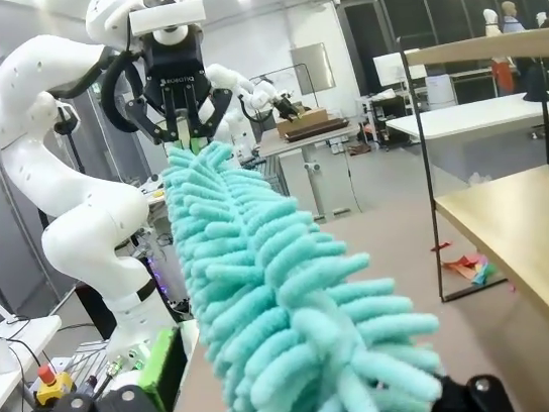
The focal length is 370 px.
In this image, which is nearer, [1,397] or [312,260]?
[312,260]

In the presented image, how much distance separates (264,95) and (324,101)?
4317 mm

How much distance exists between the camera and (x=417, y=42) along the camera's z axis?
19.121 ft

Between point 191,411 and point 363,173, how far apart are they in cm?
401.3

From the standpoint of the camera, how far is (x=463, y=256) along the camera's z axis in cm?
55.4

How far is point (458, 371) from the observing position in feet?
1.160

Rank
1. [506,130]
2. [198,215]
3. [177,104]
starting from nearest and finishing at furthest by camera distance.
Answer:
[198,215], [177,104], [506,130]

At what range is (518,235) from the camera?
0.951 feet

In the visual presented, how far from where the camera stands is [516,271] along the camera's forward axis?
24.7 centimetres

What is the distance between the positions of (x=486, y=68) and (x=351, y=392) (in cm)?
714.9

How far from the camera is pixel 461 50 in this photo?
0.925ft

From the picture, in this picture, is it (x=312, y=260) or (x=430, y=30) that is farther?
(x=430, y=30)

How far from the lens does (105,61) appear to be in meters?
0.567

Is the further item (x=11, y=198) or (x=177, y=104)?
(x=11, y=198)

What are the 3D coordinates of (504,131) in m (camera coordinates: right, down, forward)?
(1.025, -0.344, 1.378)

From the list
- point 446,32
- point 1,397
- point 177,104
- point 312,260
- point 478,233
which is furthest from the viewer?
point 446,32

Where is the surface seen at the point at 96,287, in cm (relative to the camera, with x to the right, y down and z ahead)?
(-35.2, 15.7, 64.5)

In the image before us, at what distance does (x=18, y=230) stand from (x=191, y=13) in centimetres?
405.0

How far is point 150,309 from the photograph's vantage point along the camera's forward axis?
69.7 centimetres

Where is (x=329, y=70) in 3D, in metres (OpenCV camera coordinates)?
(0.968, -2.384, 6.033)

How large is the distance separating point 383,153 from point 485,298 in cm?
460.3

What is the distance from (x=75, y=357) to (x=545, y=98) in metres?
1.198

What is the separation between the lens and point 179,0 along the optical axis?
1.280 ft
